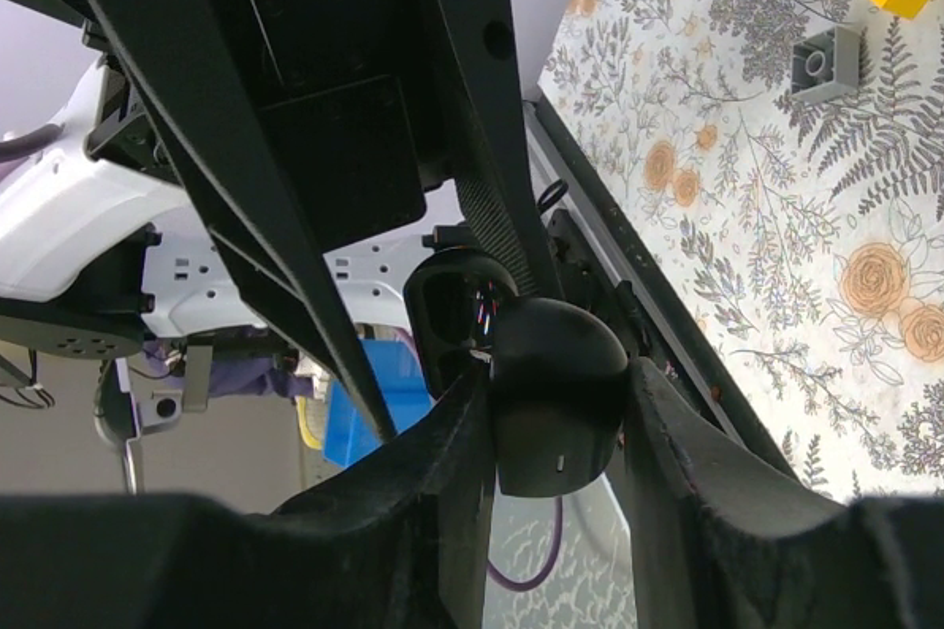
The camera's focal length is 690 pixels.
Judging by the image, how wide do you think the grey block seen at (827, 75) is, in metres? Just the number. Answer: 0.036
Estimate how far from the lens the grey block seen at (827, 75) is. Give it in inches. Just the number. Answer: 14.8
